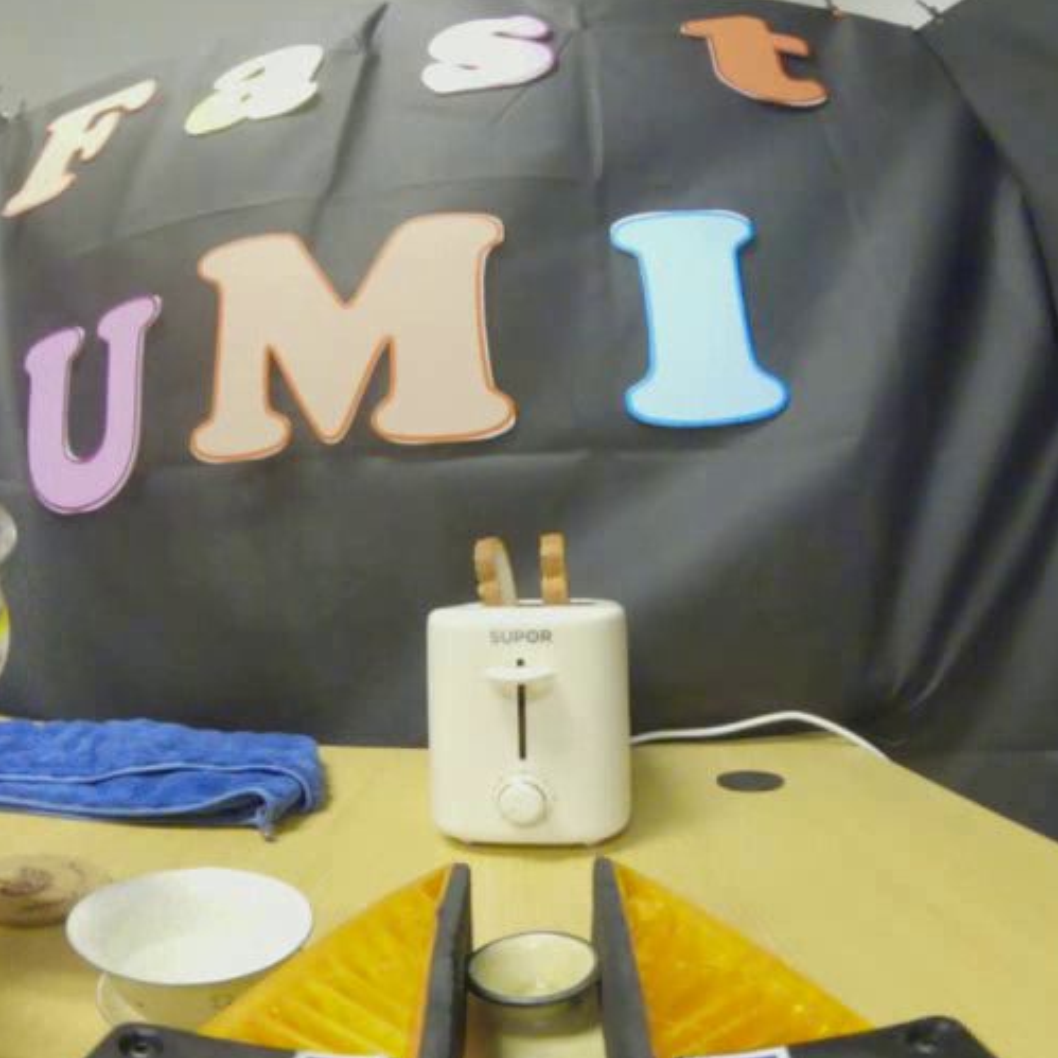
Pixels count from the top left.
Prompt: Give me the range from the camera to the white toaster. Give it in inches. Round it. Leave out the unit.
Response: 16

Prompt: Could you tell me whether the white toaster would fit into a gap 12in wide?
Response: yes

